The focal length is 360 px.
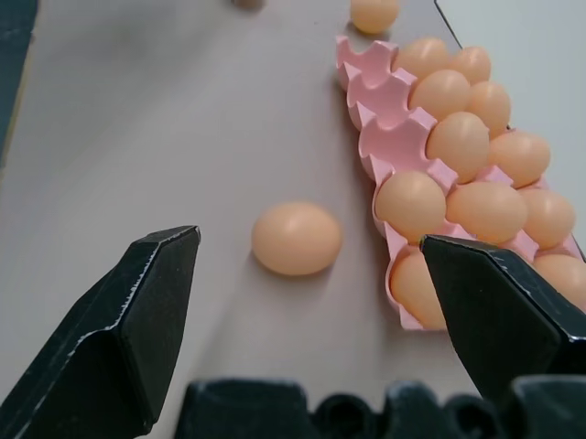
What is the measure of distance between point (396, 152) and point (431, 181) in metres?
0.046

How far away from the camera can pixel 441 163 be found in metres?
0.226

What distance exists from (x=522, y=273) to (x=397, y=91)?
22.7cm

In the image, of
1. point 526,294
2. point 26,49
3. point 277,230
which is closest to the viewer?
point 526,294

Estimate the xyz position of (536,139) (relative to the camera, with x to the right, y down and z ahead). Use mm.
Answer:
(170, -54, 246)

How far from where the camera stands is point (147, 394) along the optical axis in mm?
63

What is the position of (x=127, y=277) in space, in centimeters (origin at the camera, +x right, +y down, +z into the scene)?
(-2.9, 1.1, 6.5)

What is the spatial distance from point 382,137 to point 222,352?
16.9 centimetres

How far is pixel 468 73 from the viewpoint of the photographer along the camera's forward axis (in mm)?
287

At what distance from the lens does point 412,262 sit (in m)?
0.191

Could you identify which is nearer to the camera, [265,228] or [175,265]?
[175,265]

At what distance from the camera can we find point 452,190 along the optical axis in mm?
228

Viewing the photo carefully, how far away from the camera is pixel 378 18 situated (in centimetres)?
32.7

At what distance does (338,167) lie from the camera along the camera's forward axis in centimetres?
25.1

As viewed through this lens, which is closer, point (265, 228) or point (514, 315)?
point (514, 315)

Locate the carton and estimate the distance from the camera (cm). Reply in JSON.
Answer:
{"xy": [385, 137], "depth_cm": 24.6}

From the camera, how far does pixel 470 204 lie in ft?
0.700

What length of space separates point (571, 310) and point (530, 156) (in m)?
0.223
